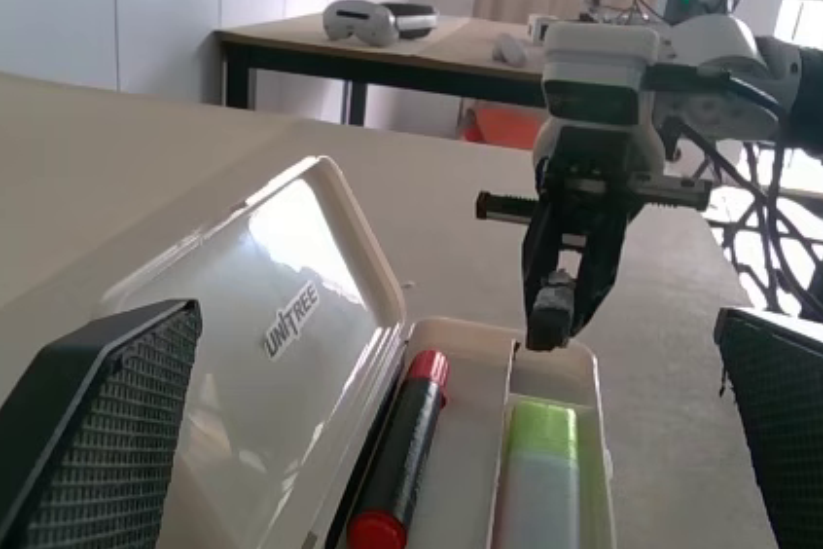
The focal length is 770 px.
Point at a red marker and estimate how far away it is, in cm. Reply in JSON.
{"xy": [380, 522], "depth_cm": 22.9}
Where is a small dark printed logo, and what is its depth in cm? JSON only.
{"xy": [288, 320], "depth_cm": 25.8}
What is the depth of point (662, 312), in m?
0.457
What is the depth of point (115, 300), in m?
0.179
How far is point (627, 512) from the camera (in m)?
0.279
